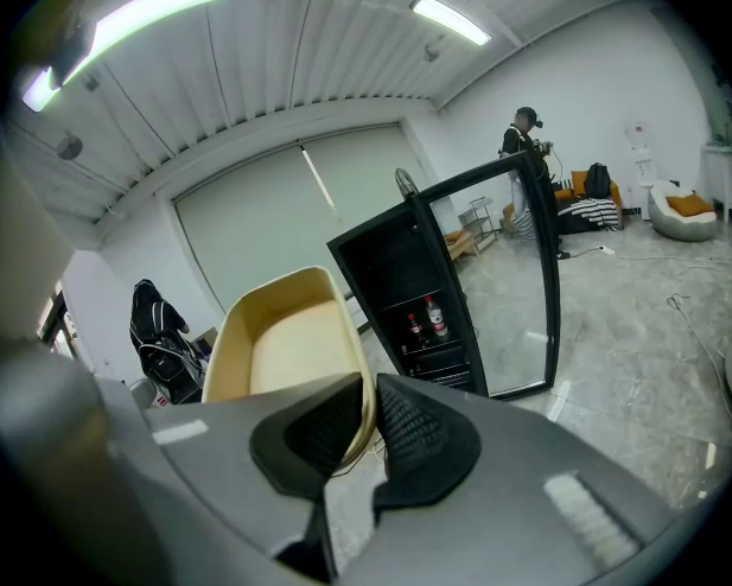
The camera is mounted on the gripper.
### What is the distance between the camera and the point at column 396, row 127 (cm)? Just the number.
233.5

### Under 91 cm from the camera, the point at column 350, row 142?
No.

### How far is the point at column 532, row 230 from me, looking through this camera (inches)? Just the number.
16.7

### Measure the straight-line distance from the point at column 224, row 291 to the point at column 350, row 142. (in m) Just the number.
2.573

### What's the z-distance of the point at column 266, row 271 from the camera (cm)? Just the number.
194.0

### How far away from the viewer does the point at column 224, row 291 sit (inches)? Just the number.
69.6

